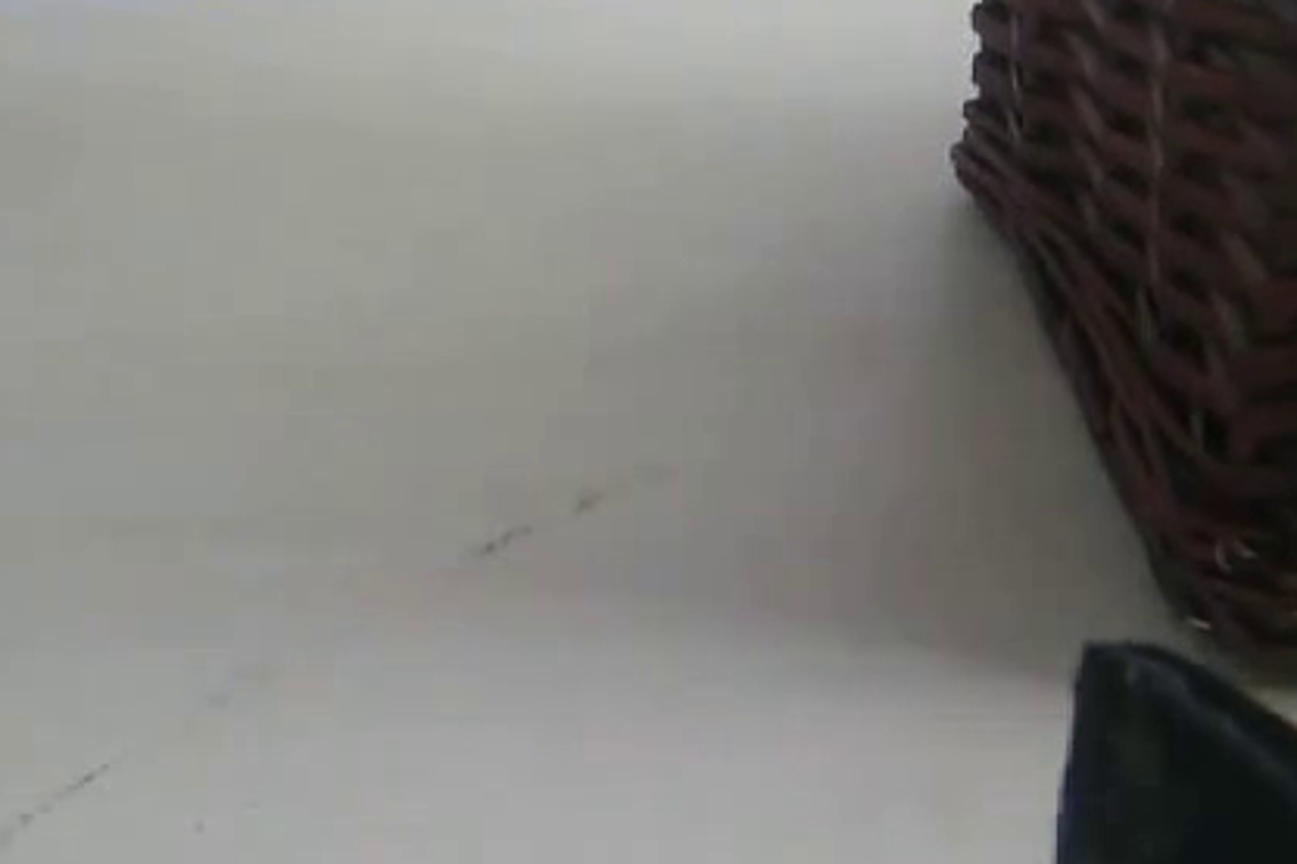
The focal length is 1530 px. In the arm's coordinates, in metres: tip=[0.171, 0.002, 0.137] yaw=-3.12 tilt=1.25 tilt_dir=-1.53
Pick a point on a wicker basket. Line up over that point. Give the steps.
Wicker basket: at (1220, 141)
Going straight down, the gripper lands: below the picture
Error right in the picture ≈ 0.143 m
Error up in the picture ≈ 0.194 m
Picture right, in the arm's axes = (cos(yaw), sin(yaw)) = (cos(-3.12), sin(-3.12)) = (-1.000, -0.022)
Picture up, in the arm's axes = (-sin(yaw), cos(yaw)) = (0.022, -1.000)
Move = error right × picture right + error up × picture up = 0.143 × (-1.000, -0.022) + 0.194 × (0.022, -1.000) = (-0.139, -0.197) m
Target = tip + move = (0.171, 0.002) + (-0.139, -0.197) = (0.032, -0.195) m
Length of the move = √((-0.139)² + (-0.197)²) = 0.241 m
Lined up before moving (within 0.02 m)? 0.241 ≥ 0.02, so no
